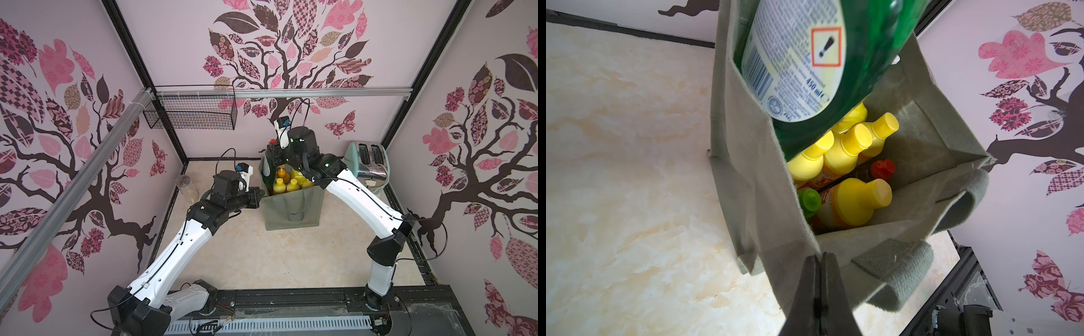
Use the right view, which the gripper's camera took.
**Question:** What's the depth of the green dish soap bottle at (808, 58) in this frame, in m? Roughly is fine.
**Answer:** 0.10 m.

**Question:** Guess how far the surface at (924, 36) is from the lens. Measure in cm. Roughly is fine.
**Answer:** 68 cm.

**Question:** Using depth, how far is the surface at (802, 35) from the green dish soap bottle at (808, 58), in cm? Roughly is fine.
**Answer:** 1 cm.

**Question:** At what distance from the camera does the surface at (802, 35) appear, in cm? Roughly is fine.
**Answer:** 10 cm.

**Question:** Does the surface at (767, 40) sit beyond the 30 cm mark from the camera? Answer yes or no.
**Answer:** No.

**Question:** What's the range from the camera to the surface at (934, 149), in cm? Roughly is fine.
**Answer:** 25 cm.

